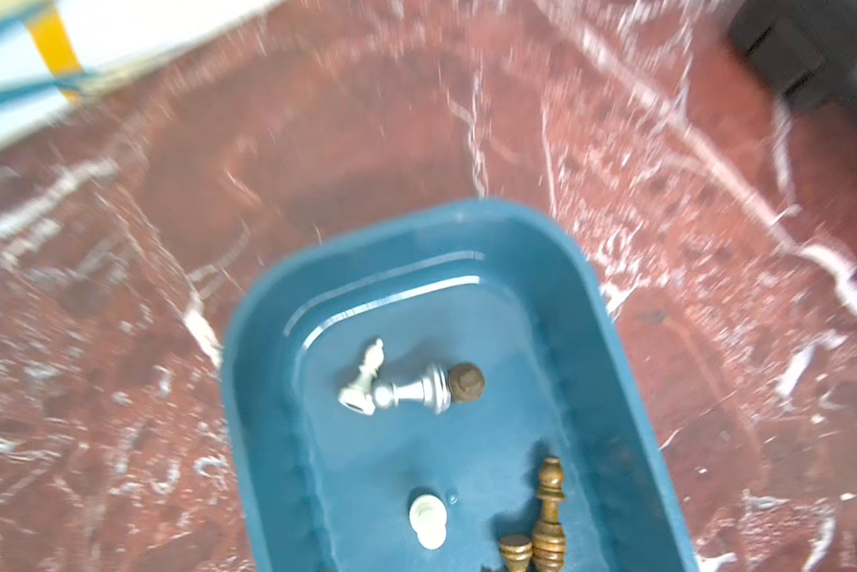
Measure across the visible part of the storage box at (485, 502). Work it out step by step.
Actual span ≈ 16.7 cm
Edges: (257, 569), (659, 452)
Apparent span = √((659 − 257)² + (569 − 452)²) = 419 px
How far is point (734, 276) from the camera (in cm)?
25.9
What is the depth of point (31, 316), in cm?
25.8
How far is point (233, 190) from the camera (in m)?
0.269
